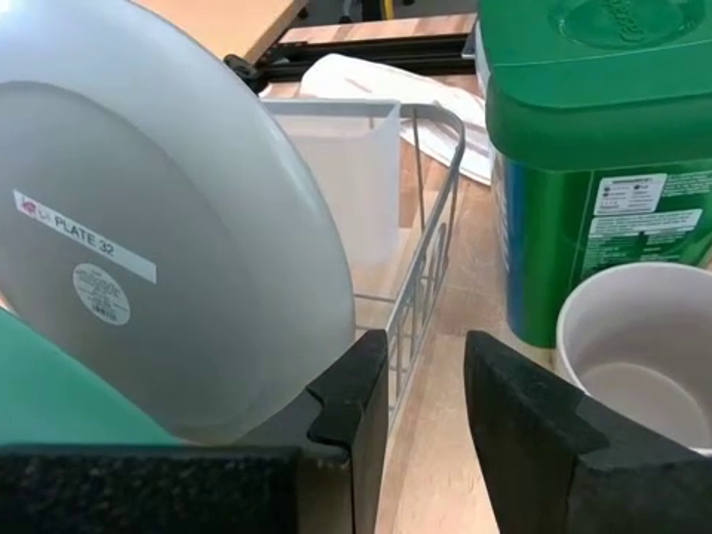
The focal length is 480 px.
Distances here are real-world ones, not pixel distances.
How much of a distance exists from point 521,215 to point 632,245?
0.190ft

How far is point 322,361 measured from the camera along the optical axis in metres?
0.162

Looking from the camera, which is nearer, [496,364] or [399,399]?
[496,364]

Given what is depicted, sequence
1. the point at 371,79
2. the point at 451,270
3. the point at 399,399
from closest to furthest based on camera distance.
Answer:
the point at 399,399, the point at 451,270, the point at 371,79

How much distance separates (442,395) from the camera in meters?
0.324

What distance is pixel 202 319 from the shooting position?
175 mm

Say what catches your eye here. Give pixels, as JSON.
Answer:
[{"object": "clear cup", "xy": [334, 177]}]

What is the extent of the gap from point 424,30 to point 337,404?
0.746 m

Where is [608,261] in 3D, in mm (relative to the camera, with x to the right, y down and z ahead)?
(137, -3, 255)

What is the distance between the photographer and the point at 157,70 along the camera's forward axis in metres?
0.131

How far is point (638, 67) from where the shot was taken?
7.80 inches

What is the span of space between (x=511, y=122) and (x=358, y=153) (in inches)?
4.32

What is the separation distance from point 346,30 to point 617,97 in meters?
0.677

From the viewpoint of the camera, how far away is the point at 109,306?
0.196 metres

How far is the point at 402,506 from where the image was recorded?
28.2 centimetres

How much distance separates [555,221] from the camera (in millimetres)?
243

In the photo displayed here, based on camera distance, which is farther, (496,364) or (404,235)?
(404,235)

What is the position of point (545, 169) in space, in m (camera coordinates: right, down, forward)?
(0.085, -0.043, 0.213)
